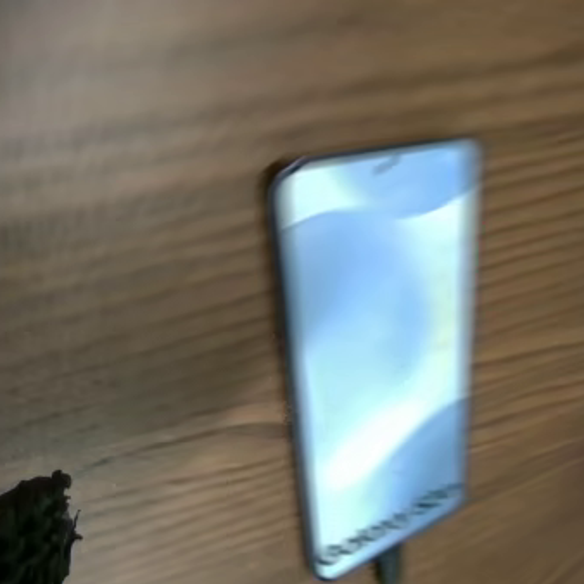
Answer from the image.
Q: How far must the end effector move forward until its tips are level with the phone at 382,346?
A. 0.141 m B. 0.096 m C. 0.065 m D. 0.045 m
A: B
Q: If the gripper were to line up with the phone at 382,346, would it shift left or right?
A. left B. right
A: B
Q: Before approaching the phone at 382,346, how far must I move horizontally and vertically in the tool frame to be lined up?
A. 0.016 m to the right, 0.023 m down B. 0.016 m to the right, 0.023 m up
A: A
